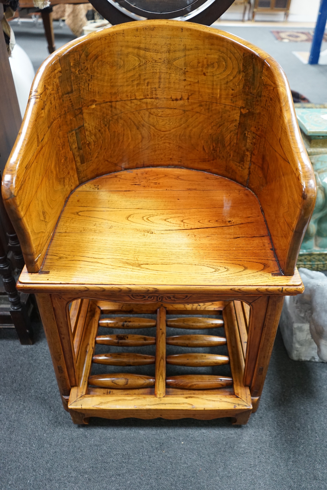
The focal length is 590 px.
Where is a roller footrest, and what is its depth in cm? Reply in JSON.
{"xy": [160, 383], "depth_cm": 156.3}
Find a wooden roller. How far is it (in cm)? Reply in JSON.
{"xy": [121, 381], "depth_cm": 157.0}
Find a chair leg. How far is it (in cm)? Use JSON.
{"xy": [55, 345], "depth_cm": 144.1}
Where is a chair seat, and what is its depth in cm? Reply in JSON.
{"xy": [161, 233], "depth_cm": 143.1}
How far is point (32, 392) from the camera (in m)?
1.681
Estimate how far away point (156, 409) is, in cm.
151.5
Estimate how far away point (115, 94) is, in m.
1.575
